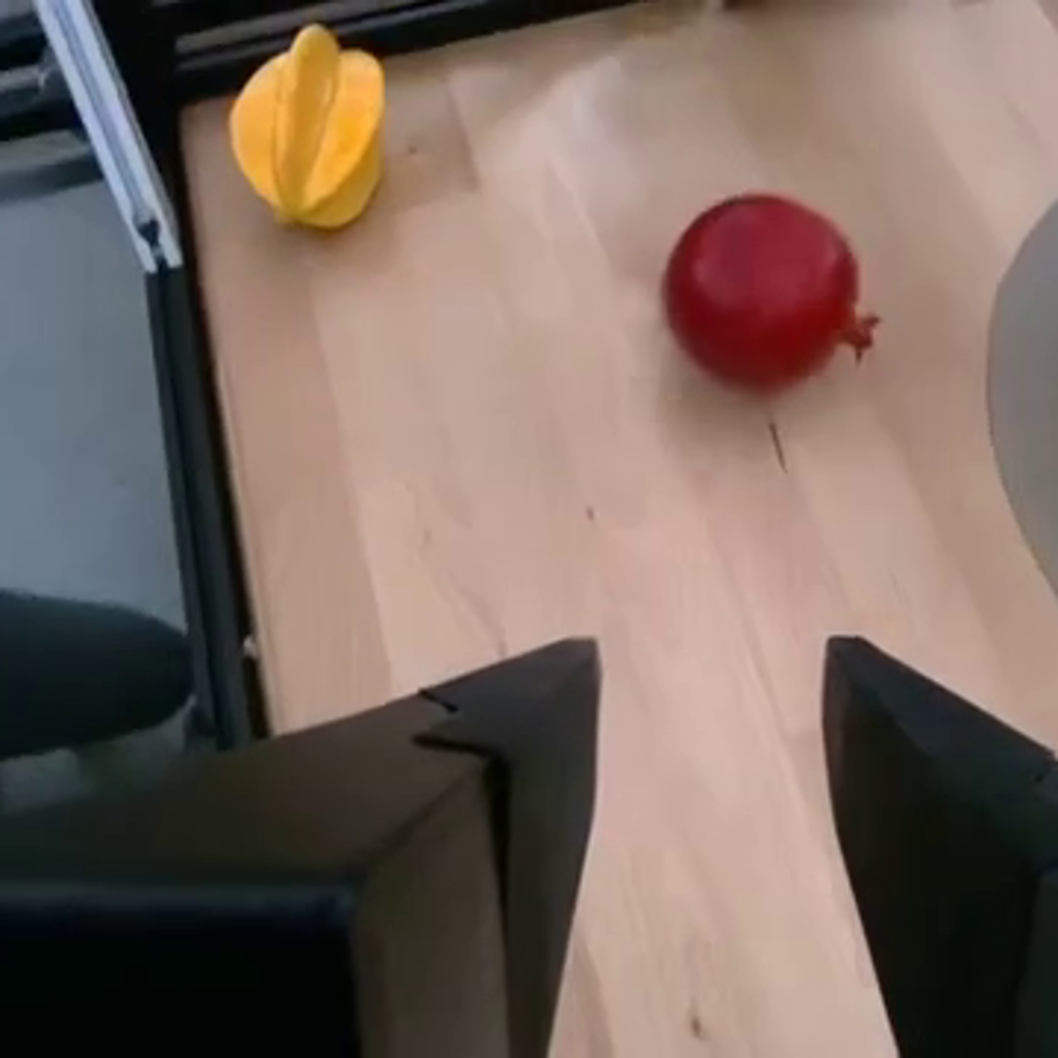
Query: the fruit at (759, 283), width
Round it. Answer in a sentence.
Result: A grasp on the fruit at (759, 283) requires a jaw opening of about 8 cm.
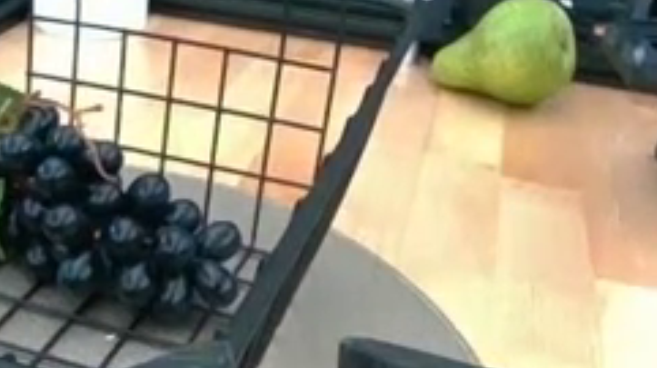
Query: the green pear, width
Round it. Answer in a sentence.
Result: A grasp on the green pear requires a jaw opening of about 10 cm.
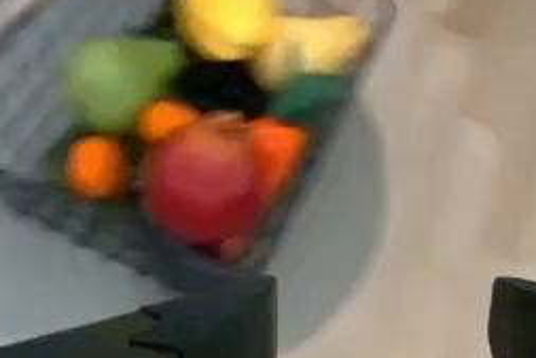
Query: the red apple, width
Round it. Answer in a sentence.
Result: A grasp on the red apple requires a jaw opening of about 8 cm.
